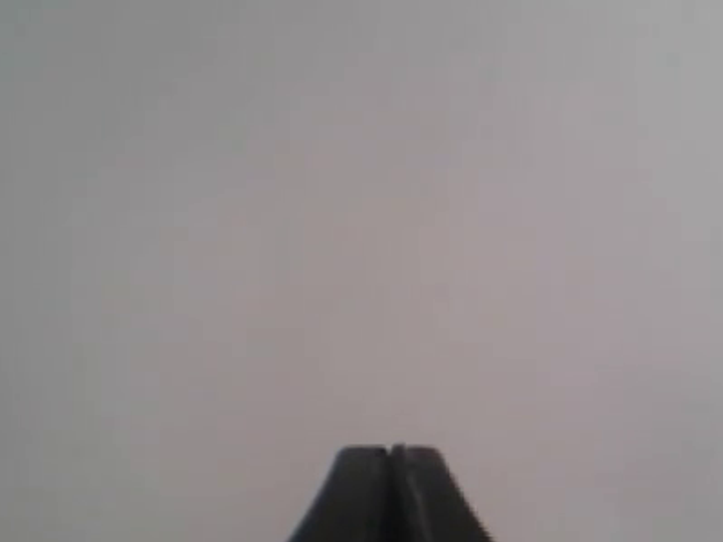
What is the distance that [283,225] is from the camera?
666 millimetres

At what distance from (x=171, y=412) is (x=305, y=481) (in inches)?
4.50

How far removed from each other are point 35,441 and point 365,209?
294mm

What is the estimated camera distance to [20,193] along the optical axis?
0.645 metres

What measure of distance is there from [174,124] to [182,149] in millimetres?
19

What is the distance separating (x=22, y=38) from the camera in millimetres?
636

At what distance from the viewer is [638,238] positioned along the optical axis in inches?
27.33

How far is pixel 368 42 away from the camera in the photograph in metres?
0.662

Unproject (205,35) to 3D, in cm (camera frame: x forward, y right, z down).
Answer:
(65.0, -11.2, -17.0)

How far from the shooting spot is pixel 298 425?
26.79 inches

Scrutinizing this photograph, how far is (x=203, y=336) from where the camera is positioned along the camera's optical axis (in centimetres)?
66.7

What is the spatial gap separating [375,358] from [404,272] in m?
0.069

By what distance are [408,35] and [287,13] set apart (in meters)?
0.091

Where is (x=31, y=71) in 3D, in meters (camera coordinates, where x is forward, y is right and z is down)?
(0.639, -0.231, -0.140)

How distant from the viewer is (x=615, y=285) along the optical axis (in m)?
0.696

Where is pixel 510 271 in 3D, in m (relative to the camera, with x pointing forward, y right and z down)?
(0.687, 0.115, 0.000)

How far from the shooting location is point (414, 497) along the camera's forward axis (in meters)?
0.100

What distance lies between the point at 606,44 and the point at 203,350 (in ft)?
1.257
